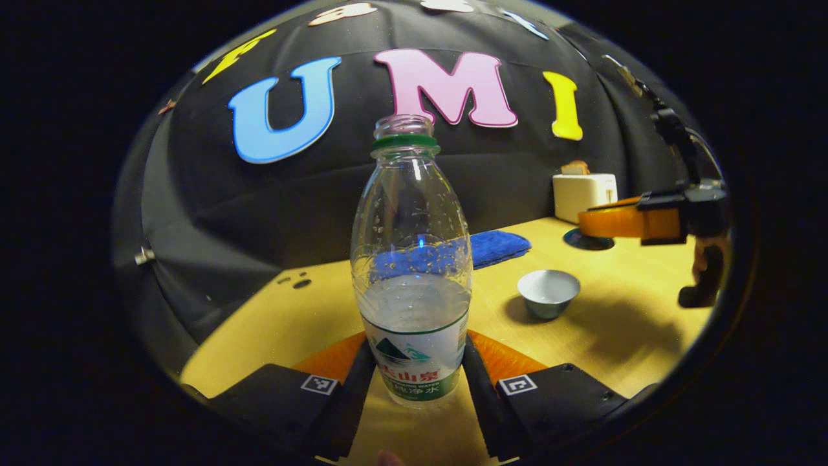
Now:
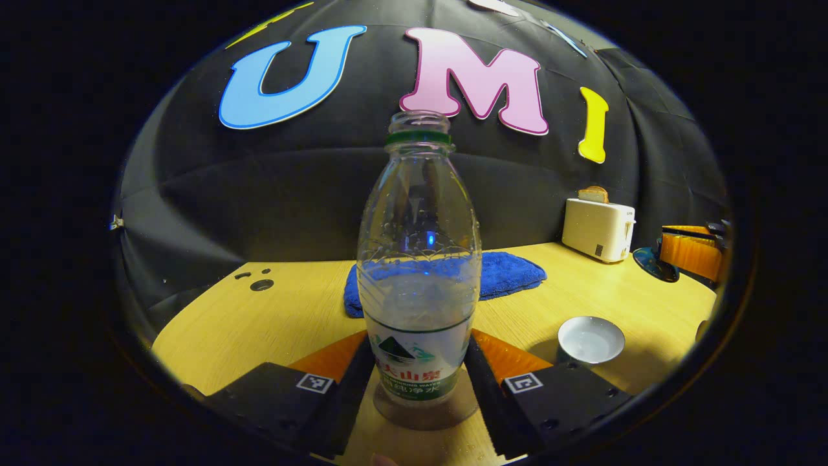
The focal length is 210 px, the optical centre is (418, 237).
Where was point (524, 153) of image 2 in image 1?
[501, 144]
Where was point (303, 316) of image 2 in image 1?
[343, 297]
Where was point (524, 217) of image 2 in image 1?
[512, 199]
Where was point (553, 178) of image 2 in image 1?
[534, 161]
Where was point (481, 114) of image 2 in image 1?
[453, 120]
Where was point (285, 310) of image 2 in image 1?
[328, 297]
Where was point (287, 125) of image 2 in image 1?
[303, 154]
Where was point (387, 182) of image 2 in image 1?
moved
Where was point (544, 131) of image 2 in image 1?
[514, 121]
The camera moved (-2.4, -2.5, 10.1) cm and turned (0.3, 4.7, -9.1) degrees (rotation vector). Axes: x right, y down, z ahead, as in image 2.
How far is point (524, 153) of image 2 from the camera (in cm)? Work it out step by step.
Match in image 1: (501, 144)
Lens distortion: too large to triangulate
Depth by eye ≈ 40.0 cm
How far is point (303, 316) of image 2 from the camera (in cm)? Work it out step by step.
Match in image 1: (343, 297)
Lens distortion: too large to triangulate
Depth by eye ≈ 25.5 cm
